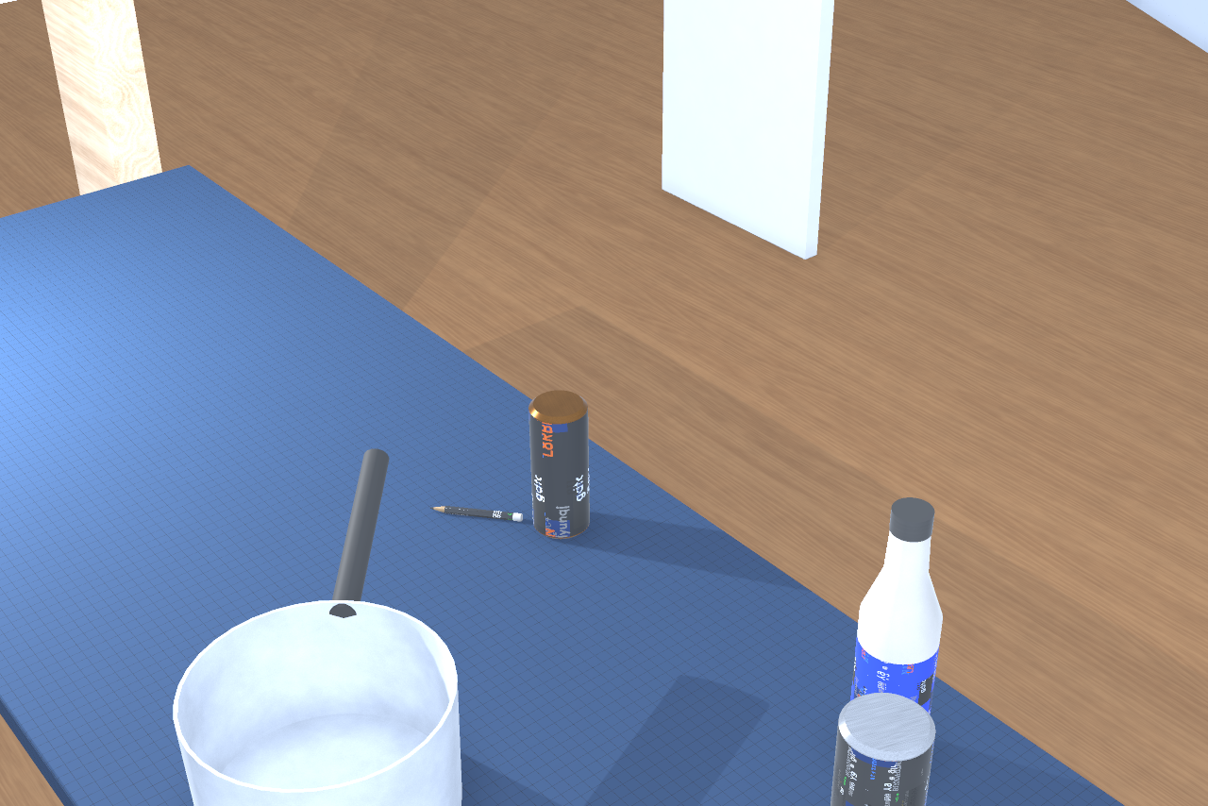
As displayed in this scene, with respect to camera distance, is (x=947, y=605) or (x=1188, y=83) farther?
(x=1188, y=83)

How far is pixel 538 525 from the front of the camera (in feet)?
4.83

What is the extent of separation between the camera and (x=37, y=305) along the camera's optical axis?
1869 millimetres

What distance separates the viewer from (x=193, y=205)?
2100mm

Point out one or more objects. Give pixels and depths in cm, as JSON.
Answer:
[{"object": "bottle", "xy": [901, 613], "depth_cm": 113.6}, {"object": "pencil", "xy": [479, 512], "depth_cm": 150.0}]

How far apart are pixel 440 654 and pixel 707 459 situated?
1.88 metres

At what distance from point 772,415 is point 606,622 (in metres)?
1.82

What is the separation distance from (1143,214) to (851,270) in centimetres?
80.6

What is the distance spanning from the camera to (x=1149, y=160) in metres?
4.20

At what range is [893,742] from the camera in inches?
42.34

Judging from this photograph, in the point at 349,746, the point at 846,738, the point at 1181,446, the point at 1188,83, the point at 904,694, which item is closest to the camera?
the point at 846,738

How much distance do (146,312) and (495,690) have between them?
78.3 centimetres

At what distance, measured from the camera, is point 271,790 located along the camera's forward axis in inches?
41.44

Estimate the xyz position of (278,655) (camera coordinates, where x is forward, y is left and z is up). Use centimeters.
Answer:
(122.8, 25.0, -19.4)

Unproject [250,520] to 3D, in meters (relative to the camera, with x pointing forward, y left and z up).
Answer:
(1.503, 0.333, -0.111)

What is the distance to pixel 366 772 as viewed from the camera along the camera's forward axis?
3.998 ft

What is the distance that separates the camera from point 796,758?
1.23 metres

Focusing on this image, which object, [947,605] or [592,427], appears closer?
[947,605]
